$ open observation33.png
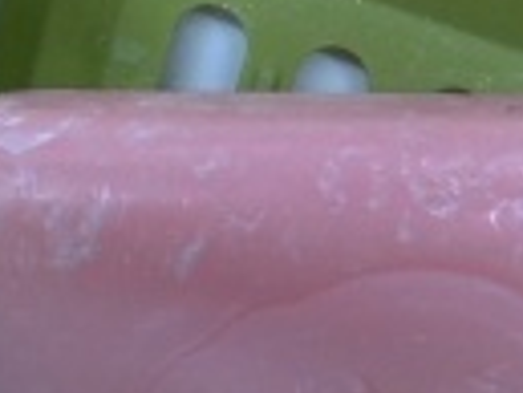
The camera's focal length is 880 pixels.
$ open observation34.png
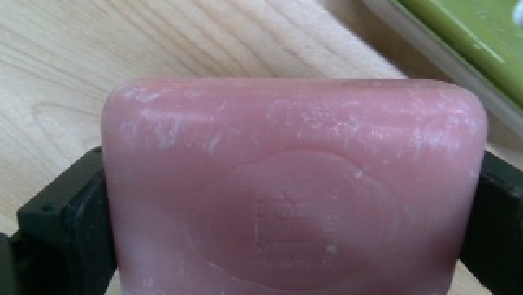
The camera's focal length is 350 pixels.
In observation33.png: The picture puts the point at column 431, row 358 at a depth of 5.9 centimeters.
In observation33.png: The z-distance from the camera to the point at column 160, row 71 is 11.9 centimeters.
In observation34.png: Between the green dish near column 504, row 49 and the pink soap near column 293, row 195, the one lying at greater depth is the green dish.
